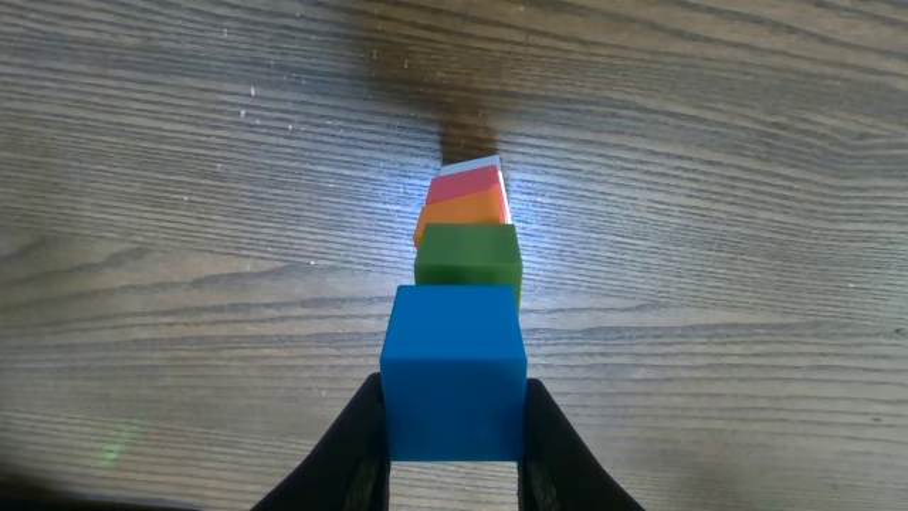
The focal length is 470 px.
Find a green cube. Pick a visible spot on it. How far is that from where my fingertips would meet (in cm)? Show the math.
Where the fingertips would meet: pixel (453, 403), depth ≈ 9.9 cm
Green cube: pixel (487, 246), depth ≈ 11.4 cm
Ahead = object depth - fingertip depth = 11.4 - 9.9 = 1.5 cm
Right of the fingertips ≈ 0.8 cm
Down from the fingertips ≈ -3.4 cm
Total distance = √(ahead² + right² + down²) = √(1.5² + 0.8² + (-3.4)²) = 3.8 cm
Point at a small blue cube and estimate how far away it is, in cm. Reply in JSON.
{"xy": [451, 354], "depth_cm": 8.1}
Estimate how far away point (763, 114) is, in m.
0.19
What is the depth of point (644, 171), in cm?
20.1
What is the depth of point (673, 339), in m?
0.24
